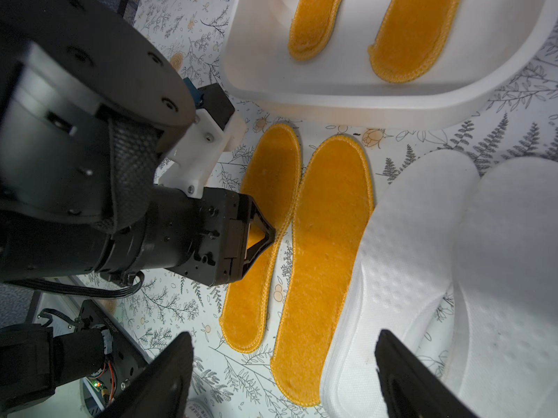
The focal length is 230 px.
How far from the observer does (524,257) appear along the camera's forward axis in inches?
6.05

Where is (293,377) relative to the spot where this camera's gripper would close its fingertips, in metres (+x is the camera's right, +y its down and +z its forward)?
(0.012, 0.100, 0.128)

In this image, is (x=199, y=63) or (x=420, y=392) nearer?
(x=420, y=392)

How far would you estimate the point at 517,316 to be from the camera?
150 millimetres

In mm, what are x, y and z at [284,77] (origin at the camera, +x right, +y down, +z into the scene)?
(7, -151, 289)

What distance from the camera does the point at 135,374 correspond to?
1.082 ft

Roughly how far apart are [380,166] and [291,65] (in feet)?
0.541

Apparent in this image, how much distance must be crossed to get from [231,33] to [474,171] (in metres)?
0.252

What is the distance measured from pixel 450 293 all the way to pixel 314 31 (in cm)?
27.9

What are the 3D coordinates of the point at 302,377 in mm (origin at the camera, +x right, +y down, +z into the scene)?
(22, 148, 219)

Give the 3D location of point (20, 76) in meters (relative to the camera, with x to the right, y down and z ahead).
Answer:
(-0.076, -0.036, 0.070)

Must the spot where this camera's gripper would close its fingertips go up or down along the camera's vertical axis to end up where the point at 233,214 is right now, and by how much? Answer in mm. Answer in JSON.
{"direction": "up", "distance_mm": 48}

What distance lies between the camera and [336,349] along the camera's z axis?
0.673 ft

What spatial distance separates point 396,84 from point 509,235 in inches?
5.82

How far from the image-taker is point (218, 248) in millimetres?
160

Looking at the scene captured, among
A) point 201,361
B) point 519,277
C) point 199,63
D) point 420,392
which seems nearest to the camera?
point 420,392

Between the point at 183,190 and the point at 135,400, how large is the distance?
0.123 meters

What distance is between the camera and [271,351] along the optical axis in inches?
9.57

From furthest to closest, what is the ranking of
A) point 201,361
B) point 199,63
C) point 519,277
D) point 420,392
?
point 199,63
point 201,361
point 519,277
point 420,392

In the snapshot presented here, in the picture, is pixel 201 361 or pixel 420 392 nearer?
pixel 420 392

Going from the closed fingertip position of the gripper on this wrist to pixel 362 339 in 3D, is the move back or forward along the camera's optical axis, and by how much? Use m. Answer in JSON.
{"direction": "forward", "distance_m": 0.099}

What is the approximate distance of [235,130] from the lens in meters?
0.202

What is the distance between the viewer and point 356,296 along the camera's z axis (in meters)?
0.201

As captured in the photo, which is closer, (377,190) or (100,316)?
(377,190)

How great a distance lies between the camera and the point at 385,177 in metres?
0.214

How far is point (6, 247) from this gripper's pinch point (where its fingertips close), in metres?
0.118

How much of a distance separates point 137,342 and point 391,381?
388mm
